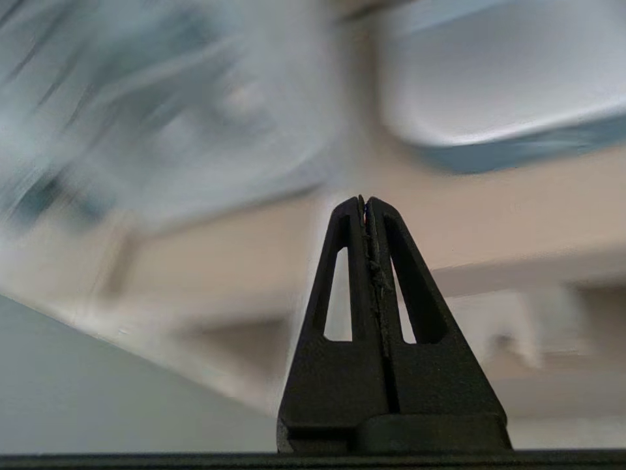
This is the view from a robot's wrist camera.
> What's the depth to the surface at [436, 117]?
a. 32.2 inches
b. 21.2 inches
b
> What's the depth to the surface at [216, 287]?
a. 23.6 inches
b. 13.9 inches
a
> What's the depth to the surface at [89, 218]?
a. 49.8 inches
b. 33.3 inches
b
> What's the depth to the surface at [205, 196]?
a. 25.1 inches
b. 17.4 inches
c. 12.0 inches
a
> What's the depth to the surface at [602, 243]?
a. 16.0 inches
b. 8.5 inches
a
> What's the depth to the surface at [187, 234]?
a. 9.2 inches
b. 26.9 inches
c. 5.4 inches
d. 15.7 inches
b
